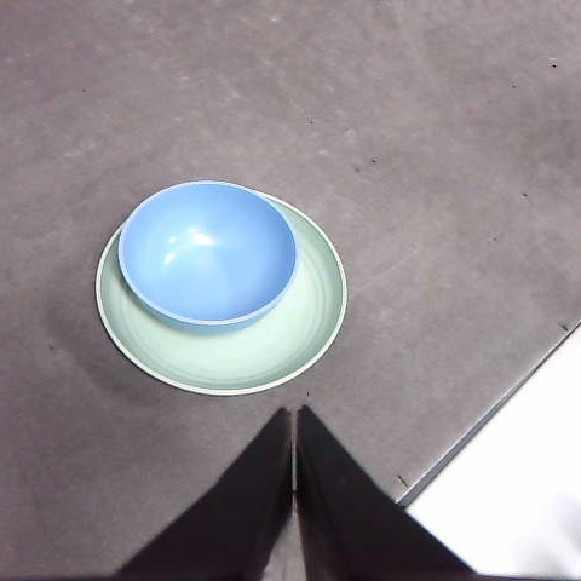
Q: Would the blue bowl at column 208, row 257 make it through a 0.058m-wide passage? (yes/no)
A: no
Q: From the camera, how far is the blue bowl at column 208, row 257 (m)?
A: 0.482
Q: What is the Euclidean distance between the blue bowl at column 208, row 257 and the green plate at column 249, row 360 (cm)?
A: 10.5
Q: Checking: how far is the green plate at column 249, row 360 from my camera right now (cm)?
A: 43.3
